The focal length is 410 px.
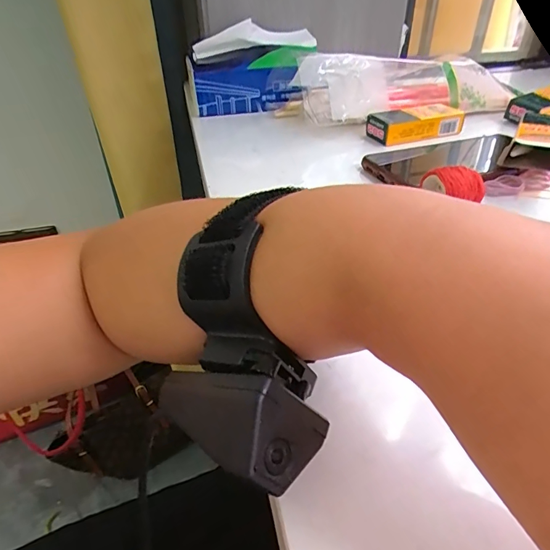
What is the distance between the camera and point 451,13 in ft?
2.43

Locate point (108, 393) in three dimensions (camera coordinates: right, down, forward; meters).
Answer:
(-0.451, 0.319, 1.111)

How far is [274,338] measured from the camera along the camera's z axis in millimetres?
147

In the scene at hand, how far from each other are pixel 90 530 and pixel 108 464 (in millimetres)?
507

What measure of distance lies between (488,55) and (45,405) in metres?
1.26

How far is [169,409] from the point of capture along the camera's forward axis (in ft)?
3.18

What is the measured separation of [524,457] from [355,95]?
41.8 cm

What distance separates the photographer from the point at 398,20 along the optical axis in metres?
0.57

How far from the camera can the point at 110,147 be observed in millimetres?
948

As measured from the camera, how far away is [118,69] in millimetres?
607

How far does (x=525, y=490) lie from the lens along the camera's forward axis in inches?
3.45

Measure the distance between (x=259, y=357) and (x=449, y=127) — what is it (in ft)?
1.28

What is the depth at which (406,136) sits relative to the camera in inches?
16.55

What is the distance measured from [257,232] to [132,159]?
0.95 meters

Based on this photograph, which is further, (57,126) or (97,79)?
(97,79)

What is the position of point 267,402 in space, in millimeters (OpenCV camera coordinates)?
(-2, 39, 127)

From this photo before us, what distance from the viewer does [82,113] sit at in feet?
1.69

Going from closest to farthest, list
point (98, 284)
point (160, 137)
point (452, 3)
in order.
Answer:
point (98, 284) < point (452, 3) < point (160, 137)

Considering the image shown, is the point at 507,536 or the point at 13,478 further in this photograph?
the point at 13,478

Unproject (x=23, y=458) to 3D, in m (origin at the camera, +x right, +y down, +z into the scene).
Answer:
(-0.640, 0.466, 1.044)

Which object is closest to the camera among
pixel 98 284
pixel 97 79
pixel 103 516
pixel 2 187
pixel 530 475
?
pixel 530 475

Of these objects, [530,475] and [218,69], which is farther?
[218,69]

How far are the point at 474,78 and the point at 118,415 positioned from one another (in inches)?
36.50
